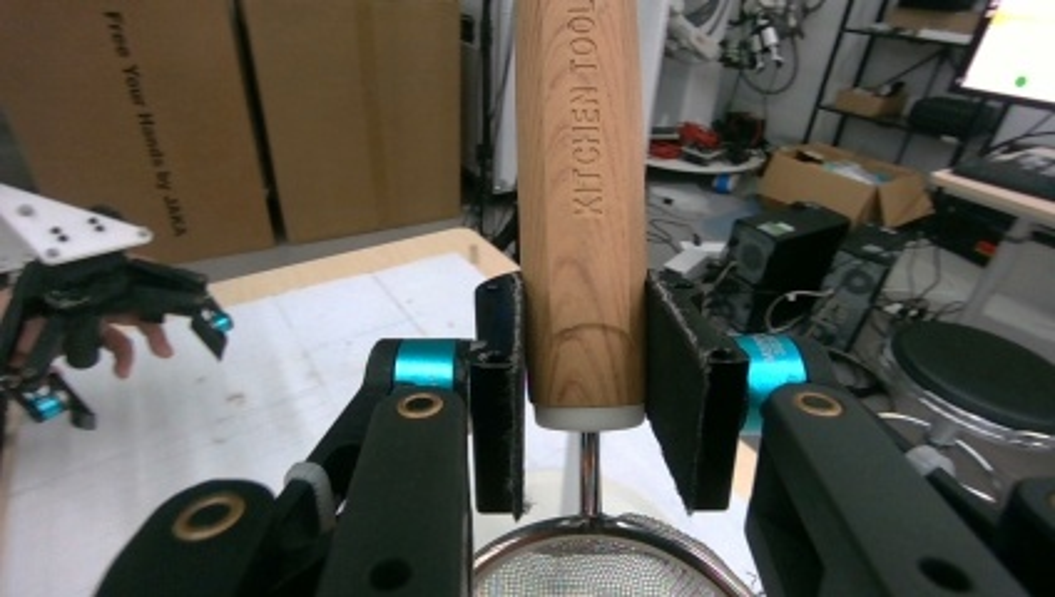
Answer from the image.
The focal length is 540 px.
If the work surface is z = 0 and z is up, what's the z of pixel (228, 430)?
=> 0 millimeters
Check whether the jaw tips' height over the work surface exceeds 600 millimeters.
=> no
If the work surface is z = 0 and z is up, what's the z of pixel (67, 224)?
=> 219 millimeters
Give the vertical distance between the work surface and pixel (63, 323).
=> 157 millimeters
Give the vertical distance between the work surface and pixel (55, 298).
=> 171 millimeters
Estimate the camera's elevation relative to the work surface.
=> 373 millimeters
